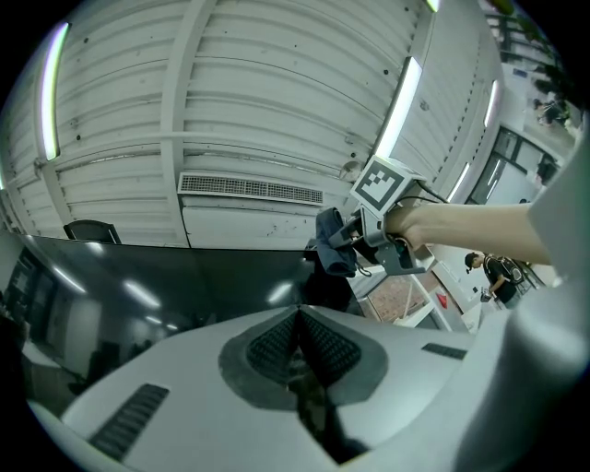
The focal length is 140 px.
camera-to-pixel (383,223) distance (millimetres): 159
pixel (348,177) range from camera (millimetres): 1058
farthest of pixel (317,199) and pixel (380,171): pixel (317,199)
